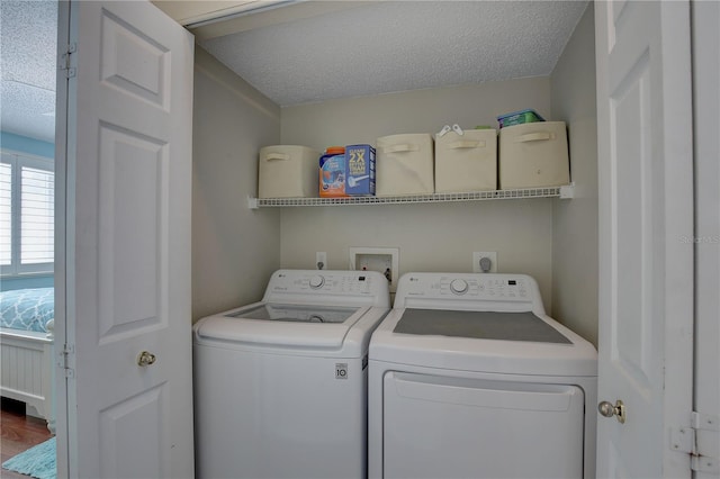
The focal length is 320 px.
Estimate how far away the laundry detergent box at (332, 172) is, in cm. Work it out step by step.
Endpoints: (331, 146), (332, 198)
Real size ≈ 29.6 cm
Apparent size = √((332 − 331)² + (198 − 146)²) = 52 px
Depth = focal length × real size / apparent size = 320 × 29.6 / 52 = 182.2 cm
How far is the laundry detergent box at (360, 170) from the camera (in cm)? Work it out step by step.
Endpoints: (360, 144), (360, 196)
Real size ≈ 29.0 cm
Apparent size = 196 − 144 = 52 px
Depth = focal length × real size / apparent size = 320 × 29.0 / 52 = 178.5 cm
